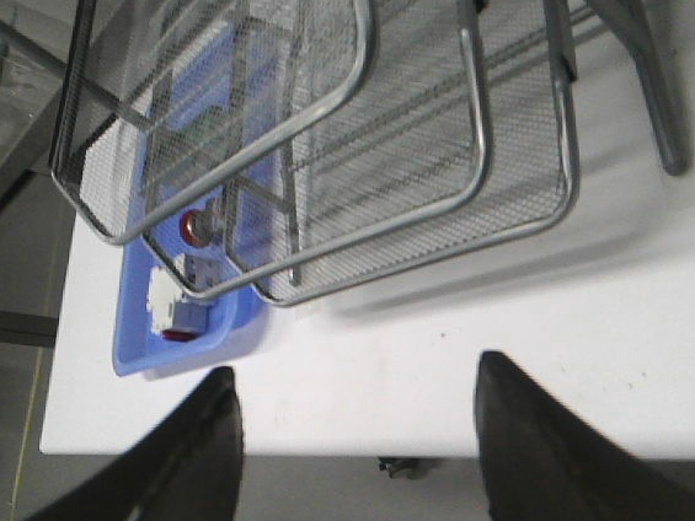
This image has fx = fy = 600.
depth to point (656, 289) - 10 in
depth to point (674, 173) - 10 in
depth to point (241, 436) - 4 in
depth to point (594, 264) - 11 in
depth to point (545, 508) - 3 in
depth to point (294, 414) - 16 in
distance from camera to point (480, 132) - 9 in
